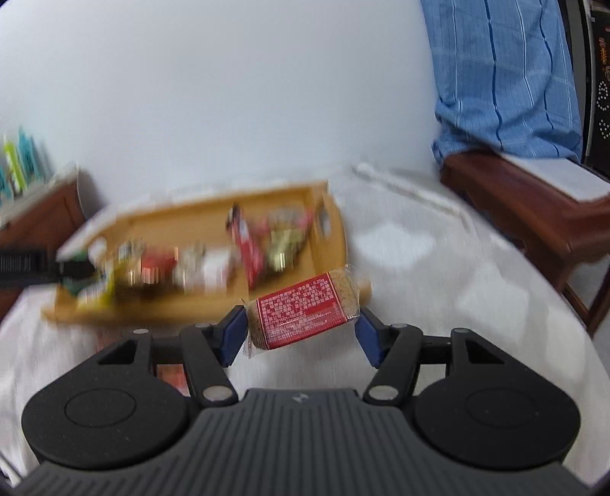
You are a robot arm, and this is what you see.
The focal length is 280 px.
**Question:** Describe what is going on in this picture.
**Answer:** A black gripper with blue fingertips is holding a small clear pack with a red label. Behind it, a wooden tray with several colourful packets sits on a pale patterned cloth. A dark wooden chair with blue striped fabric over it stands on the right.

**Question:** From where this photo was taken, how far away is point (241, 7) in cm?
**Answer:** 45 centimeters.

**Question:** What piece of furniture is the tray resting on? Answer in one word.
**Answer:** Table

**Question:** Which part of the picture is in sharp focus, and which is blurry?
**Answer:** The gripper and the pack it holds are sharp, while the background is blurry.

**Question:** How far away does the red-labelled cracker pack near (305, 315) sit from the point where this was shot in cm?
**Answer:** 14 centimeters.

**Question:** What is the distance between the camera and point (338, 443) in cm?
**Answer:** 4 centimeters.

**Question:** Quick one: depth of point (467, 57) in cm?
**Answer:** 44 centimeters.

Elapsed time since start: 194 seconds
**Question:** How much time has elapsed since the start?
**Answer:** 194 seconds have elapsed since the start.

